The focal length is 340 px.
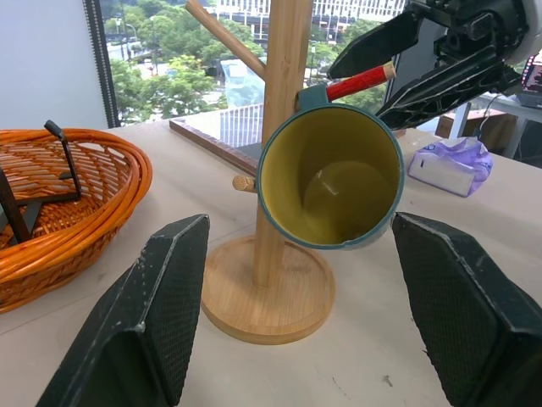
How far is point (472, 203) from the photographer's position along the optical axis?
0.453 m

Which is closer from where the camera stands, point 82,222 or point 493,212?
point 82,222

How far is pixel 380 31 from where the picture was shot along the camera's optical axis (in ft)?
0.796

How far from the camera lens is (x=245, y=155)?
1.688ft

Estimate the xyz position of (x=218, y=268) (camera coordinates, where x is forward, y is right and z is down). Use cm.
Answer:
(28.9, -4.6, 5.5)

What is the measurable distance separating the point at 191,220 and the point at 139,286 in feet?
0.102

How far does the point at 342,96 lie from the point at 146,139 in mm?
470

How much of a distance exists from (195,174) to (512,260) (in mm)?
390

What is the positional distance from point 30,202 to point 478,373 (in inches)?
16.37

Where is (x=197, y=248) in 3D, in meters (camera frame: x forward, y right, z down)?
(0.090, -0.020, 0.012)

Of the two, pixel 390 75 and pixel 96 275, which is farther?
pixel 96 275

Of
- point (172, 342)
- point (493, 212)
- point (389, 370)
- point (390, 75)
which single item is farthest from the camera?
point (493, 212)

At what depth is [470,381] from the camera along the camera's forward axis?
6.4 centimetres

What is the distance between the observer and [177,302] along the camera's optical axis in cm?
7.2

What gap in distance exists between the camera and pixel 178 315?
7.2cm

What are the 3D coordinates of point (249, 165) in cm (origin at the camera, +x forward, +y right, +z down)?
(48.4, -3.1, -5.7)

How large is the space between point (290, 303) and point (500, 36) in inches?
8.79

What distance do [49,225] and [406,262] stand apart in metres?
0.356

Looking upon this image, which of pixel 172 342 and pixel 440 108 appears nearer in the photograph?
pixel 172 342

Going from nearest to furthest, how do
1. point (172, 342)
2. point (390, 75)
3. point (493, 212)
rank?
point (172, 342) → point (390, 75) → point (493, 212)

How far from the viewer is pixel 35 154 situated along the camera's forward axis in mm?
365

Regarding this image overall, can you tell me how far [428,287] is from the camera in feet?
0.259

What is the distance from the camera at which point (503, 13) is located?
19.0 cm
